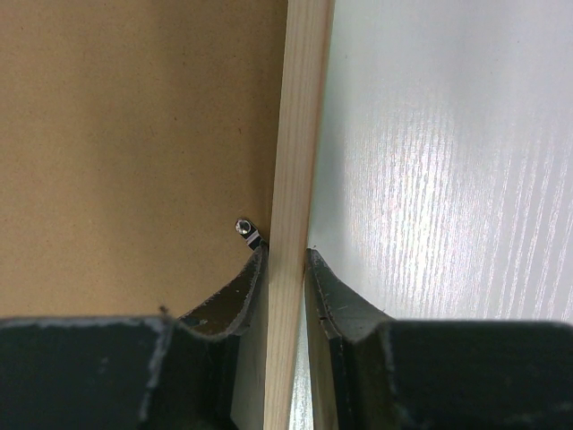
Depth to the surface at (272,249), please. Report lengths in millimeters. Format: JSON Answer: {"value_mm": 156}
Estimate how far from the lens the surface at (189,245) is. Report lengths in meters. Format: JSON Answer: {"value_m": 0.180}
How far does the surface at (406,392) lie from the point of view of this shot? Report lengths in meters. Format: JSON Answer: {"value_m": 0.031}
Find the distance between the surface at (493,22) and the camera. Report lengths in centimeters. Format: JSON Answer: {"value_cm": 14.5}
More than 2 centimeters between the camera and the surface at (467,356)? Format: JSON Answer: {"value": true}
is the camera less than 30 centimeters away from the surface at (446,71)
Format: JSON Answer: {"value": true}
